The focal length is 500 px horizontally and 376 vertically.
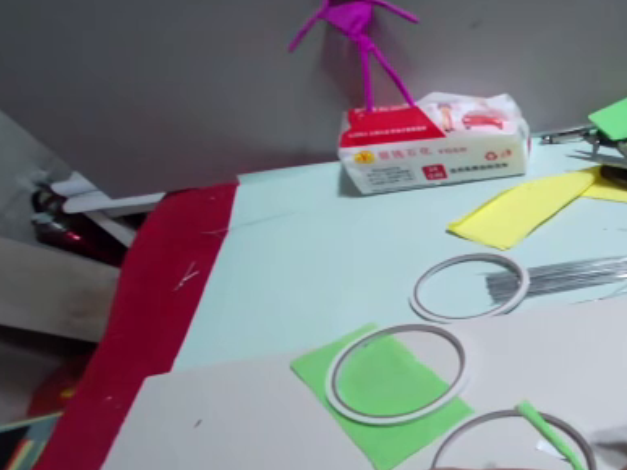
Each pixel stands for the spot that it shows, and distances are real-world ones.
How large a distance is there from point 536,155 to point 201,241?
331mm

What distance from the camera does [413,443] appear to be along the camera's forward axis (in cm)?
24.7

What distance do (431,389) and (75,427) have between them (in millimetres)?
234

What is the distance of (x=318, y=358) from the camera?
1.094 ft

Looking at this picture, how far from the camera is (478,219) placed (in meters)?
0.422

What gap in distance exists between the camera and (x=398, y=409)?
0.269 m

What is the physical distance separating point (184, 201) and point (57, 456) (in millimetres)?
359

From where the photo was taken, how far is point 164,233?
59.2 cm

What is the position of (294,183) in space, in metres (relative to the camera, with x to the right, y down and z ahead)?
(-0.012, -0.065, 0.576)

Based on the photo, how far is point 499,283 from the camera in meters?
0.345

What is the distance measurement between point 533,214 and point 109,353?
347 millimetres

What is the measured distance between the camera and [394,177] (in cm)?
50.2

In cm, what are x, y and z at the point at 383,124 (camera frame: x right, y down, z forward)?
(6.3, -12.7, 48.1)

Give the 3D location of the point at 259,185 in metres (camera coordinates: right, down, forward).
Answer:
(-0.043, -0.061, 0.586)

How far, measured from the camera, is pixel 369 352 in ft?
1.045

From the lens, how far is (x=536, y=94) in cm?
48.7
